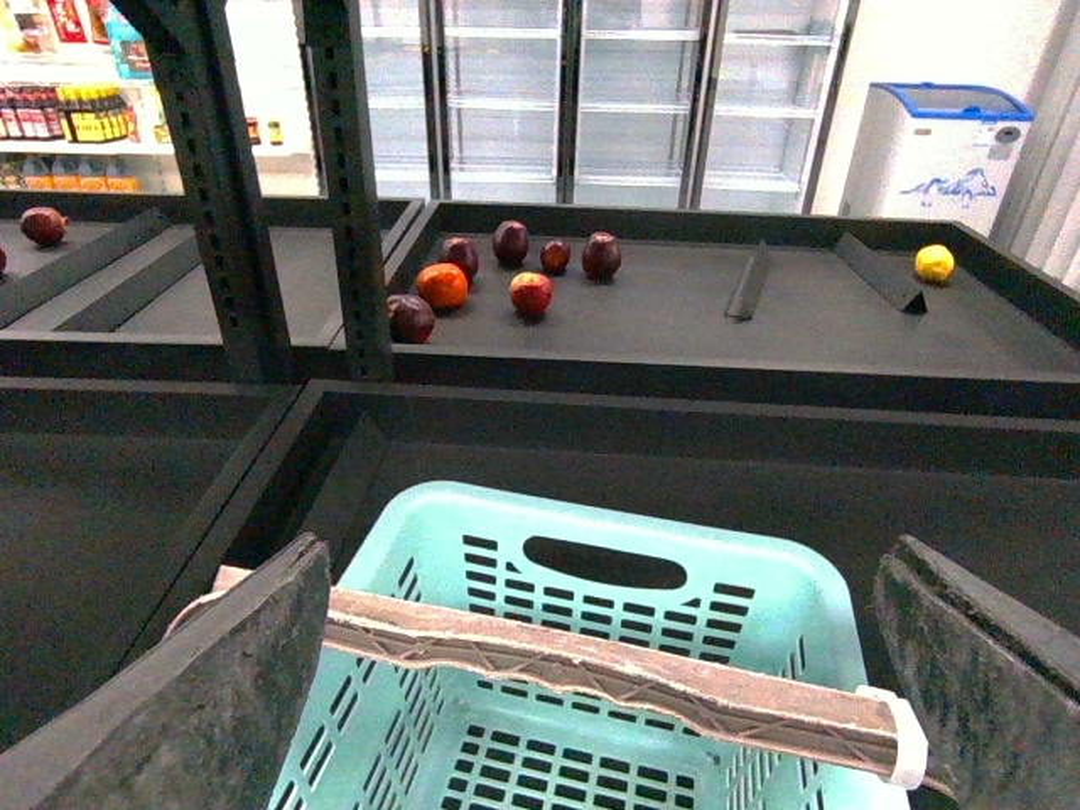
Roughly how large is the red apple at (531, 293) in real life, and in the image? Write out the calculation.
Real size: about 8.1 cm
Opposite edges: (531, 272), (531, 318)
Size in the image = 318 - 272 = 46 px
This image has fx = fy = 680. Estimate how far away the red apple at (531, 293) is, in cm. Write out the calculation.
Depth = focal length * real size / size in the image = 680 * 8.1 / 46 = 119.7 cm
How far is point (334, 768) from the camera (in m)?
0.365
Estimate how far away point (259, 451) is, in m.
0.719
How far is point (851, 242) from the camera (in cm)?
148.1
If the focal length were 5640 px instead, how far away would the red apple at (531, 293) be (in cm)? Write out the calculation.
Depth = focal length * real size / size in the image = 5640 * 8.1 / 46 = 993.1 cm
